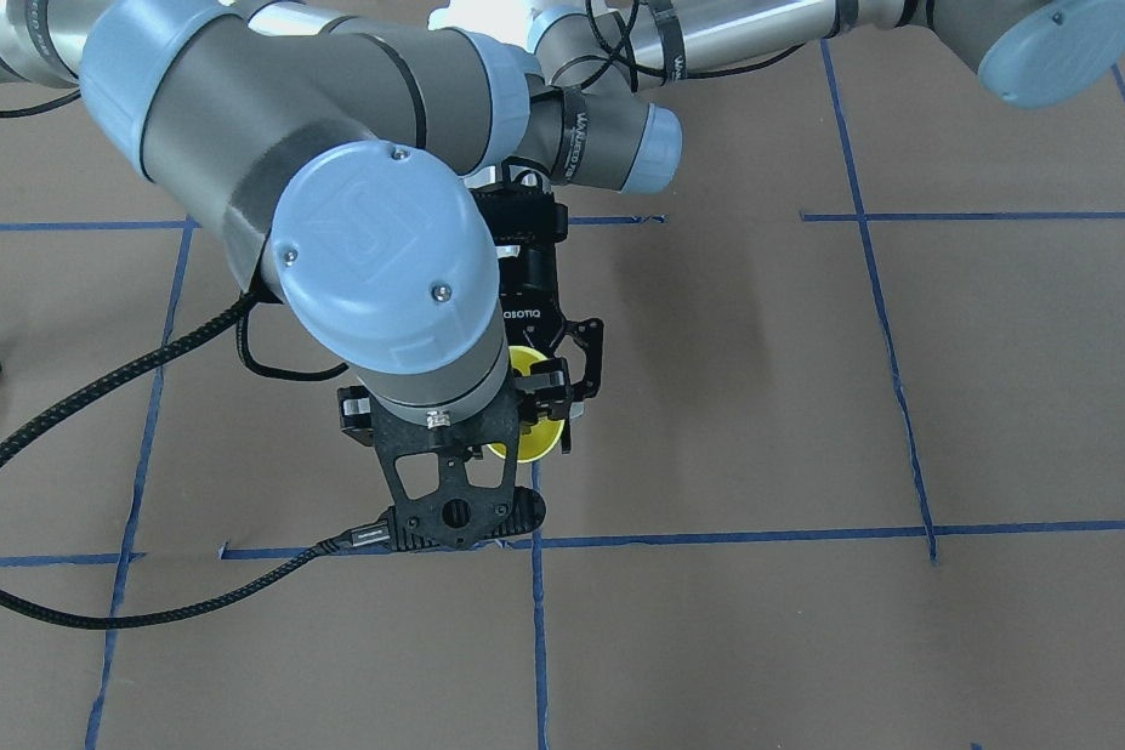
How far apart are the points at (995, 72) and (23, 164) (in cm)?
106.2
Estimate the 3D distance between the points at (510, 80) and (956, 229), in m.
0.748
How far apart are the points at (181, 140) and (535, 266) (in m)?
0.344
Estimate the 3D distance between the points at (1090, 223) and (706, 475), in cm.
59.5
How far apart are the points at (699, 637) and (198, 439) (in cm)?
54.7
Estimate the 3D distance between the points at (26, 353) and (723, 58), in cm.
78.4
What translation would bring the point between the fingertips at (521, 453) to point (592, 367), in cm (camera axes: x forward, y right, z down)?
0.2, 5.6, -6.7
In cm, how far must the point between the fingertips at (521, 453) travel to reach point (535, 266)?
14.4
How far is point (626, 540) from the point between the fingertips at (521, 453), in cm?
22.9
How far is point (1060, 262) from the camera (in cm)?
101.1
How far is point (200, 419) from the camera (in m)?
0.876
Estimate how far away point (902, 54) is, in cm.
113.5
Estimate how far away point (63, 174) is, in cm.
99.9
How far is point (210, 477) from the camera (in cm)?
84.9
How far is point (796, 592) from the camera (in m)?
0.826
